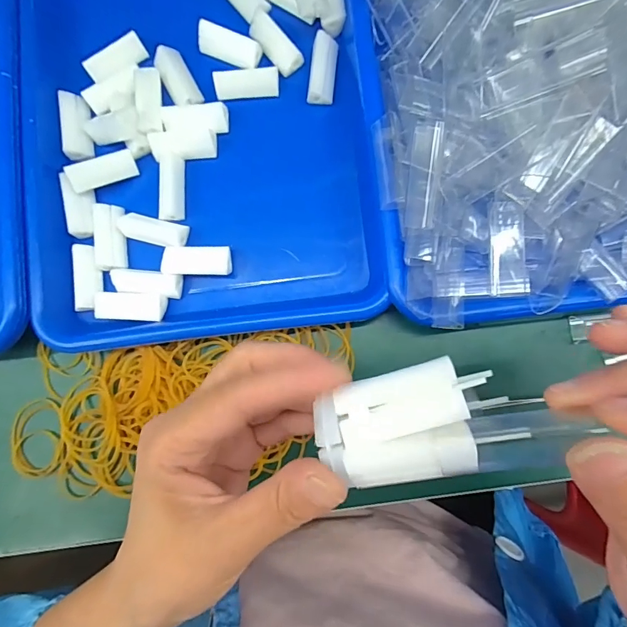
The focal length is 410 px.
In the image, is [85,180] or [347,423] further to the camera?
[85,180]

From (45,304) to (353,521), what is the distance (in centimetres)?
26.6

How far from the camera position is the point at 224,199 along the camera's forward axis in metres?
0.30

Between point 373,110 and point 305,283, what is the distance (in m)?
0.12

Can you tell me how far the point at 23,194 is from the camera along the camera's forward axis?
11.07 inches

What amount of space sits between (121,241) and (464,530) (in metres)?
0.38

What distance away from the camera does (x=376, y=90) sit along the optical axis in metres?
0.27

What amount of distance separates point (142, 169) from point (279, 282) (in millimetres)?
134

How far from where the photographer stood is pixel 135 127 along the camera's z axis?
0.935 feet

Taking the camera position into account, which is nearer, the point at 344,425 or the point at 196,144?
the point at 344,425

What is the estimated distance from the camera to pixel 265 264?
11.57 inches

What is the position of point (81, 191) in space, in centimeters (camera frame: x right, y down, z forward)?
(-16.5, -8.6, 29.1)

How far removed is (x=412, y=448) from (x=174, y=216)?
0.23 metres

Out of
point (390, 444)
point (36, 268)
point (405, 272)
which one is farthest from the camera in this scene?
point (36, 268)

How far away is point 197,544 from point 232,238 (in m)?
0.20

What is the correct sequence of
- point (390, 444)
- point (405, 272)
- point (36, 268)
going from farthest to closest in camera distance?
point (36, 268) > point (405, 272) > point (390, 444)

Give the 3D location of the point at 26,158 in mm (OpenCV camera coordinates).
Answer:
(-200, -108, 286)

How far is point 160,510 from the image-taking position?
0.519ft

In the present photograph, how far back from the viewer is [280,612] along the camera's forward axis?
22.1cm

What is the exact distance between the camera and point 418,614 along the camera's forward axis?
22.9cm

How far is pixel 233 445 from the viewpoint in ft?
0.63

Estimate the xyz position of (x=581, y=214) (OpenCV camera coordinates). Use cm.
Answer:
(14.9, -5.5, 22.8)

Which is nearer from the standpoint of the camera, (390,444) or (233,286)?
(390,444)
